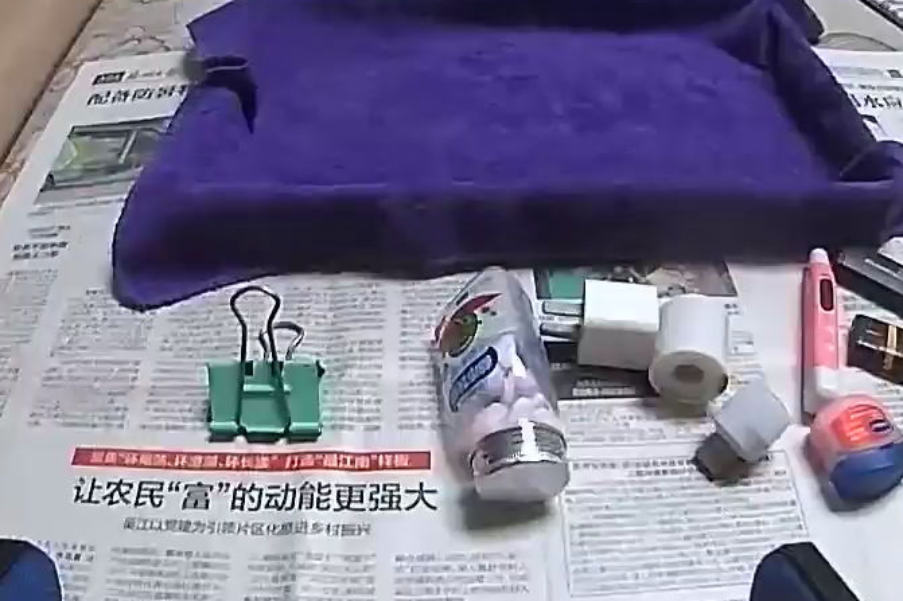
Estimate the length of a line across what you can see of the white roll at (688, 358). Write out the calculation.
Physical size ≈ 4.0 cm
Opposite edges: (688, 295), (688, 402)
Size in the image = 402 - 295 = 107 px
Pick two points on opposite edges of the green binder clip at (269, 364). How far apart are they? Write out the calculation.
Physical size ≈ 4.1 cm
Opposite edges: (209, 364), (319, 364)
Size in the image = 319 - 209 = 110 px
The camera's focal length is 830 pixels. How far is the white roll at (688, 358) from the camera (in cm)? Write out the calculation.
Distance from the camera = focal length × physical size / size in the image = 830 × 4.0 / 107 = 31.0 cm
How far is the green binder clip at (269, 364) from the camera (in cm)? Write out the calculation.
Distance from the camera = focal length × physical size / size in the image = 830 × 4.1 / 110 = 30.9 cm
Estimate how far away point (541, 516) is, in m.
0.271
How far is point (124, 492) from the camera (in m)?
0.283
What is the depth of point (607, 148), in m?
0.402
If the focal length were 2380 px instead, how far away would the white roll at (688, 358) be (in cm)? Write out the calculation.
Distance from the camera = focal length × physical size / size in the image = 2380 × 4.0 / 107 = 89.0 cm
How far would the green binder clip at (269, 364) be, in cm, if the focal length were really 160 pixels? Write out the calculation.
Distance from the camera = focal length × physical size / size in the image = 160 × 4.1 / 110 = 6.0 cm
